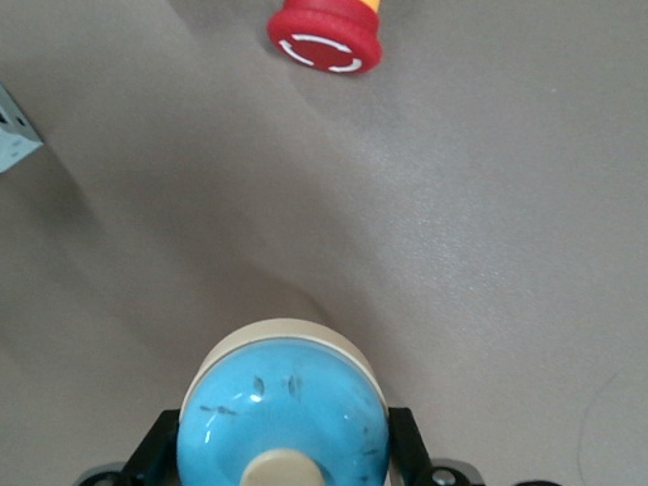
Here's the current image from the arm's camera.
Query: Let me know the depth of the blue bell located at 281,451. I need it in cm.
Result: 11.5 cm.
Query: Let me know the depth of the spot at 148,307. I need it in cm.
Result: 18.9 cm.
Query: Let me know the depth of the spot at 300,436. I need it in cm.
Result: 11.7 cm.
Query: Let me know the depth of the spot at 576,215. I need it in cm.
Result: 18.8 cm.
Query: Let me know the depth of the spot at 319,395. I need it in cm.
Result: 12.1 cm.
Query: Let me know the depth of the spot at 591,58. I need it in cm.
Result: 18.1 cm.
